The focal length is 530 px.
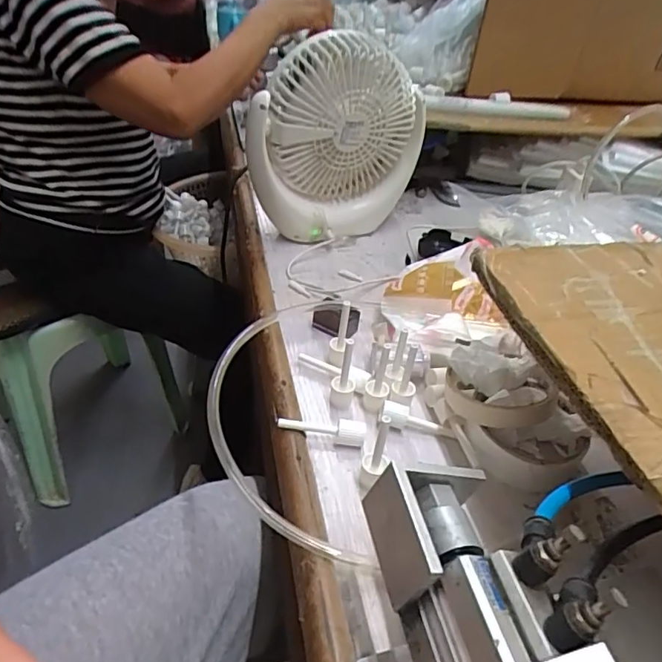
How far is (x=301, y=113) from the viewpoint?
557mm

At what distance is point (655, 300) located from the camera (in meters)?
0.343

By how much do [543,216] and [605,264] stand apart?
0.787 ft

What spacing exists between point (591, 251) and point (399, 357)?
0.163 m

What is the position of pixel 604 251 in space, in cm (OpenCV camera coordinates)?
(20.0, -5.8, 38.8)

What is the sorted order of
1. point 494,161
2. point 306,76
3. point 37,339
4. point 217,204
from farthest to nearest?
point 217,204, point 37,339, point 494,161, point 306,76

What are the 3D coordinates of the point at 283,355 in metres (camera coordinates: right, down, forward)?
(-0.040, 0.020, 0.449)

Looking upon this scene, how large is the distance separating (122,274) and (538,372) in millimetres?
682

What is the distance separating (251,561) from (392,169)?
441mm

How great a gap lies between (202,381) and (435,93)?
980 millimetres

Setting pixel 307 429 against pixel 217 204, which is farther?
pixel 217 204

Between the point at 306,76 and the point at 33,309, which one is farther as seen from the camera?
the point at 33,309

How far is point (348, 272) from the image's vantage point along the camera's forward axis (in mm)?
583

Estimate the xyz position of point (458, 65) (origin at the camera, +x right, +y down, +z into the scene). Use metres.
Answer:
(0.176, -0.367, 0.733)

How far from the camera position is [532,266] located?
366 mm

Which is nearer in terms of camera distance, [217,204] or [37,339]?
[37,339]

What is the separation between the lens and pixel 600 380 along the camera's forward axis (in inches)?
10.90

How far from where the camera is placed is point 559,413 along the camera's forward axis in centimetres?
39.8

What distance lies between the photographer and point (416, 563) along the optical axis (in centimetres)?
24.1

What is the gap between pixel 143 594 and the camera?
1.202 ft

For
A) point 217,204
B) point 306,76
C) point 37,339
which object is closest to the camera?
point 306,76

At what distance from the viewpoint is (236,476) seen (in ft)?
1.104

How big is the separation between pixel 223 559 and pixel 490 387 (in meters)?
0.240
